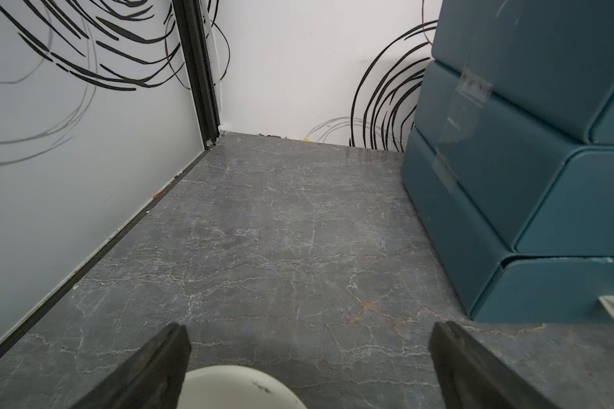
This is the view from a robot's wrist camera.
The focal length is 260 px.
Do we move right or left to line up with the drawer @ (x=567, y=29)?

Right

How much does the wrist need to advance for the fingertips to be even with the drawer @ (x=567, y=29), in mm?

About 92 mm

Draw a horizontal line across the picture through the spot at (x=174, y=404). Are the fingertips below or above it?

Above

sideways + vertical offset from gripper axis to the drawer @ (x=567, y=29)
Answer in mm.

Right: 133 mm, up: 95 mm

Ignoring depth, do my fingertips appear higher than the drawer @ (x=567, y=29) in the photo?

No

